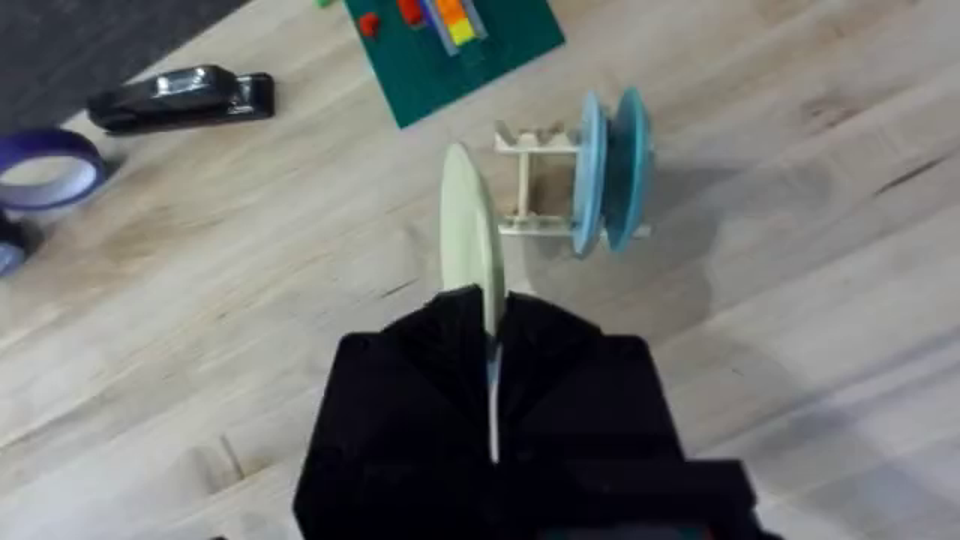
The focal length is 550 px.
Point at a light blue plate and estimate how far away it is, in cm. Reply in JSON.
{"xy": [591, 158], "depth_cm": 34.0}
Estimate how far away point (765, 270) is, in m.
0.42
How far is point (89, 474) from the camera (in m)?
0.54
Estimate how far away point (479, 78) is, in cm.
47.2
